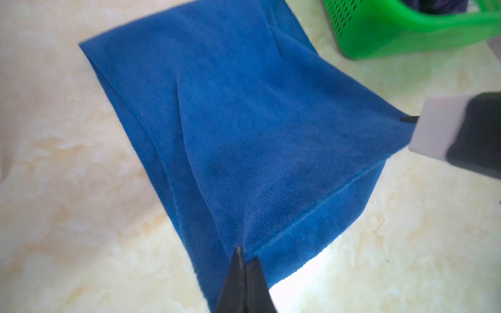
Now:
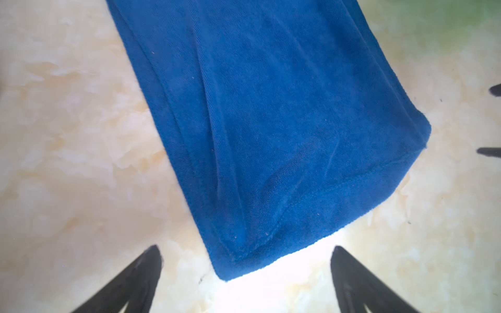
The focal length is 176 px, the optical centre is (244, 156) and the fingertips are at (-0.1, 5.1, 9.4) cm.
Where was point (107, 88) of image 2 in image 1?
[111, 158]
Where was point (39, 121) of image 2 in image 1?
[45, 194]
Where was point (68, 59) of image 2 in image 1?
[74, 132]
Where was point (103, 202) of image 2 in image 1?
[108, 268]
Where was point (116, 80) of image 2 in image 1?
[119, 150]
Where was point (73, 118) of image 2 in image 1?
[79, 188]
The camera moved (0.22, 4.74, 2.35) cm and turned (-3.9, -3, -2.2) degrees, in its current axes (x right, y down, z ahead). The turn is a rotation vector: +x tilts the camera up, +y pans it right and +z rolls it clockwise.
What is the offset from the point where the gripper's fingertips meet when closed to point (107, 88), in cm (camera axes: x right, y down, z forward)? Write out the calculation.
Same point in image 1: (111, 158)
Lens distortion: small, but non-square pixels can throw off triangulation
Depth by eye ≈ 17.9 cm
Right of the camera ≈ -13.9 cm
Down from the camera ≈ -6.4 cm
From the fingertips = (right, down, depth) − fingertips = (-13.9, -6.4, 17.9) − (-0.1, 5.1, 9.4) = (-13.8, -11.5, 8.5) cm
If I closed now, would that point be between the fingertips? no
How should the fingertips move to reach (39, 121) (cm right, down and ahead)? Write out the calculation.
Same point in image 1: (45, 194)
Lens distortion: small, but non-square pixels can throw off triangulation
Depth by eye ≈ 16.8 cm
Right of the camera ≈ -19.7 cm
Down from the camera ≈ -3.1 cm
From the fingertips = (right, down, depth) − fingertips = (-19.7, -3.1, 16.8) − (-0.1, 5.1, 9.4) = (-19.6, -8.2, 7.4) cm
If I closed now, would that point be between the fingertips? no
